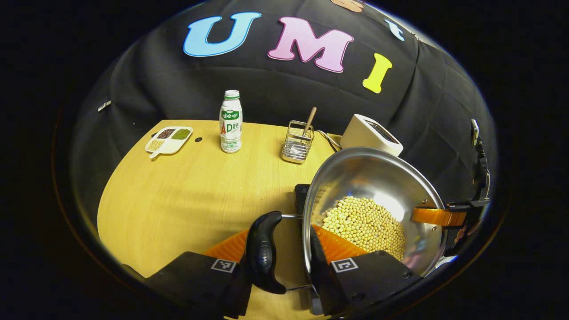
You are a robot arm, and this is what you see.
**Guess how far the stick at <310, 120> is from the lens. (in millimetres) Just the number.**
423

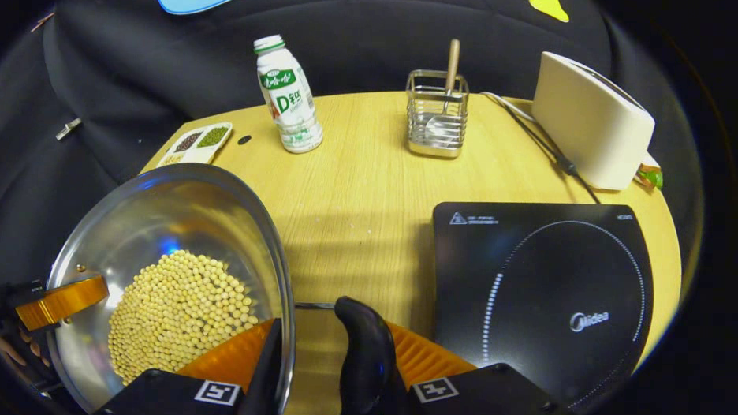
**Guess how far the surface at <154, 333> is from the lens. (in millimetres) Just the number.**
119

